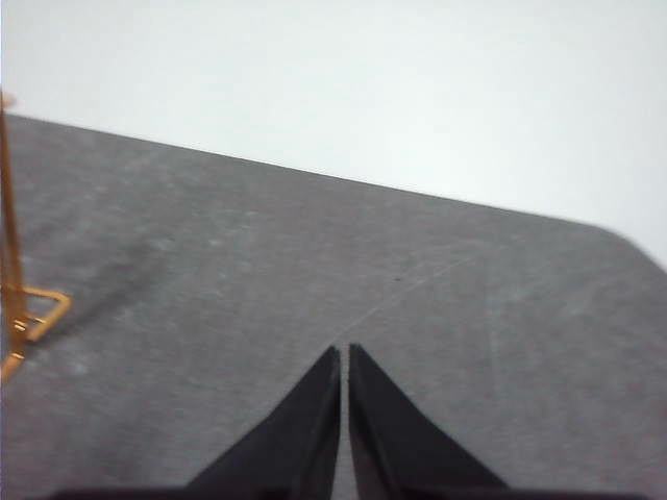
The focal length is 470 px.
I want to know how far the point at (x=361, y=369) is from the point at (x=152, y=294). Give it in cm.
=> They're about 31.3 cm apart.
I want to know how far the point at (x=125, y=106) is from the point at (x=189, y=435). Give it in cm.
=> They're about 56.8 cm apart.
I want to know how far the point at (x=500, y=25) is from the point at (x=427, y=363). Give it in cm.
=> They're about 47.5 cm apart.
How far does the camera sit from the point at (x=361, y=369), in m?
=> It's 0.106 m away.
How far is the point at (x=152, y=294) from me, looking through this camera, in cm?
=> It's about 37.7 cm away.
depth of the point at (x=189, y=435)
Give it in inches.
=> Its depth is about 10.5 in.
